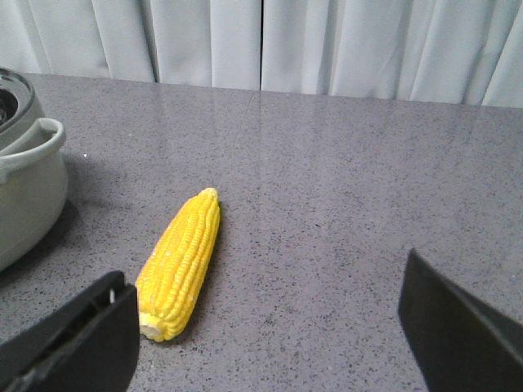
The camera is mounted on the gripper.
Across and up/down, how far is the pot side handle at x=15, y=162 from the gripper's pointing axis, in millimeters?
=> 196 mm left, 23 mm down
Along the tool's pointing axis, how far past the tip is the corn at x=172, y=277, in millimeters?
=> 176 mm
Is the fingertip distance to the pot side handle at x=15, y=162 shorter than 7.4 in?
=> No
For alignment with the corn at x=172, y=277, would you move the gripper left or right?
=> Left
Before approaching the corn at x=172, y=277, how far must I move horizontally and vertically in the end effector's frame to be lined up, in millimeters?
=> 73 mm left, 108 mm down
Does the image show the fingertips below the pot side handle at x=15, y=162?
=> Yes
